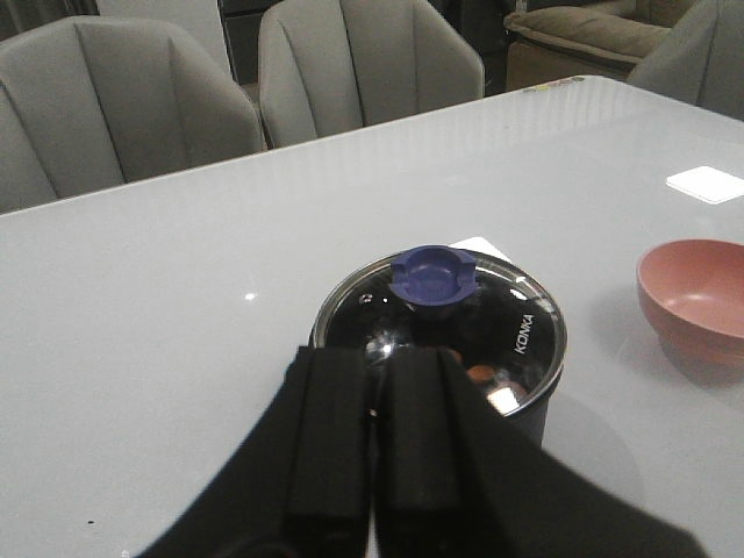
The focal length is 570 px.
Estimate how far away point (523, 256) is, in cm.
61.8
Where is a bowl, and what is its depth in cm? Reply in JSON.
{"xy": [691, 279], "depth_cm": 53.1}
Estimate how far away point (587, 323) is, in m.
0.519
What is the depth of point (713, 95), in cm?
100.3
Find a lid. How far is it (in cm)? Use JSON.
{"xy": [500, 324], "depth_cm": 36.9}
